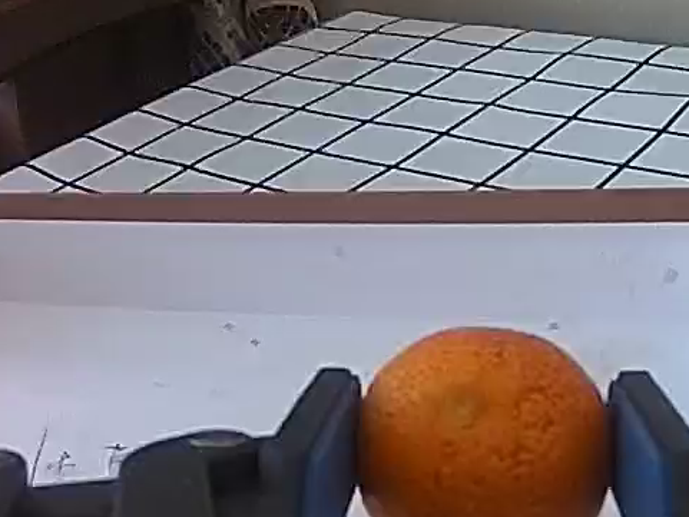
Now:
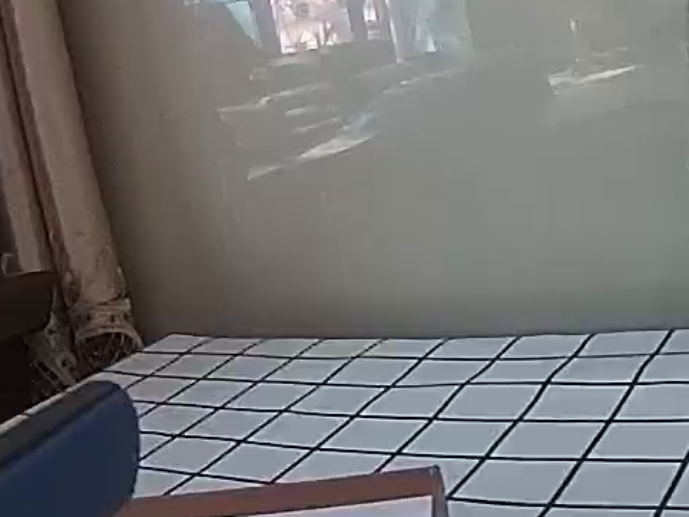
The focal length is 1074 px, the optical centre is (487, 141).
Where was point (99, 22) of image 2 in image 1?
out of view
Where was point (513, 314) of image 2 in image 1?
out of view
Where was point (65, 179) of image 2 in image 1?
out of view
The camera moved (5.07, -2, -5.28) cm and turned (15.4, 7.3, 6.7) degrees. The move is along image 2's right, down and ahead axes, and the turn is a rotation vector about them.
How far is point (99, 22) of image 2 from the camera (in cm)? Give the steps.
Same point in image 1: out of view, so can't triangulate
Depth by eye ≈ 76.4 cm
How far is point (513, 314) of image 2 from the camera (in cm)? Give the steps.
Same point in image 1: out of view, so can't triangulate
Depth by eye ≈ 65.8 cm
